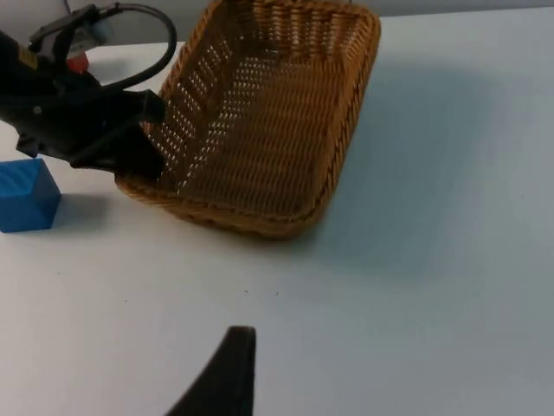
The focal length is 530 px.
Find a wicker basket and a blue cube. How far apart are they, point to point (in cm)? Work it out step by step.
Wicker basket: at (262, 93), depth ~ 62.5 cm
Blue cube: at (29, 192), depth ~ 48.7 cm
Offset in the image plane ~ 24.4 cm
Depth offset = 62.5 - 48.7 = 13.8 cm
Straight-line distance = sqrt(offset in the image plane**2 + depth offset**2) = sqrt(24.4**2 + 13.8**2) = 28.0 cm
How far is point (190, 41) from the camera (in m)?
0.571
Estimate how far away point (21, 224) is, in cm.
51.4
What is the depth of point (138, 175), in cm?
48.2
